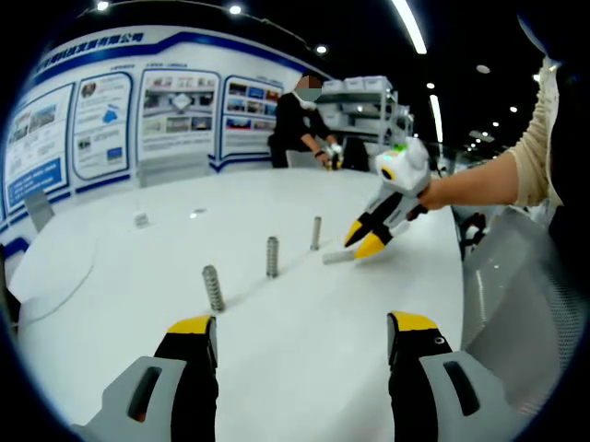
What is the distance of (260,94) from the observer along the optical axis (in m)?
2.143

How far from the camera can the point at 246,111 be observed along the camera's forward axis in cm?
211.2

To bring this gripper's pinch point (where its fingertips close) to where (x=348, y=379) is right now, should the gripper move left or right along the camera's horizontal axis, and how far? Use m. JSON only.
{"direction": "right", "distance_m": 0.041}

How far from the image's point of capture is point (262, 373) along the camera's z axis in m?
0.131

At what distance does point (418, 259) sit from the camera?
0.320m

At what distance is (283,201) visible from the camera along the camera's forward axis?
609mm

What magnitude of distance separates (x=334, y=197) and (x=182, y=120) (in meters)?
1.906

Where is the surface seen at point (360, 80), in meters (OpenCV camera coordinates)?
(0.844, -1.954, 2.007)

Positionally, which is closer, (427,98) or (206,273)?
(206,273)

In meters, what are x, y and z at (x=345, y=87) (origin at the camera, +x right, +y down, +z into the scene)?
(0.661, -1.949, 2.195)

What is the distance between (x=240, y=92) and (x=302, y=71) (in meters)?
1.293

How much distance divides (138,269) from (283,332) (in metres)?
0.247

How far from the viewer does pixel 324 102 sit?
109.98 inches

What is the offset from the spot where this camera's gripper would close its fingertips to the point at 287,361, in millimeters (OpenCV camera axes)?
(-14, 64, 31)

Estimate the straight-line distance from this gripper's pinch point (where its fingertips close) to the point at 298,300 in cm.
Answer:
11.2

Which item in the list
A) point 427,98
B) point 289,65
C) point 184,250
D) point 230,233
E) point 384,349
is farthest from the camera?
point 427,98

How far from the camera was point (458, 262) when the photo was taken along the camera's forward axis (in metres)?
0.305

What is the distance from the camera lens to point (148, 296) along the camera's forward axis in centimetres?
18.8

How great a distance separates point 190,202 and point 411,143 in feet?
1.969

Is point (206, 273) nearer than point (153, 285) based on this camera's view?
Yes

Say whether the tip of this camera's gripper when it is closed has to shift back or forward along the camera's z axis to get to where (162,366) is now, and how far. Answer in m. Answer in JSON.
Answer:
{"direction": "back", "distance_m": 0.066}

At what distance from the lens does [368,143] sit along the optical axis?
2.498 m

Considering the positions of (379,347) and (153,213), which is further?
(153,213)

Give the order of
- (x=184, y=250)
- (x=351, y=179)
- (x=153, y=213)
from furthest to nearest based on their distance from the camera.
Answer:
(x=351, y=179)
(x=153, y=213)
(x=184, y=250)

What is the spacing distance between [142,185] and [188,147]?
1.265m

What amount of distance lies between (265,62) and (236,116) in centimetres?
94.9

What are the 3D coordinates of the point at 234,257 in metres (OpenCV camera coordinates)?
(-0.101, 0.051, 0.298)
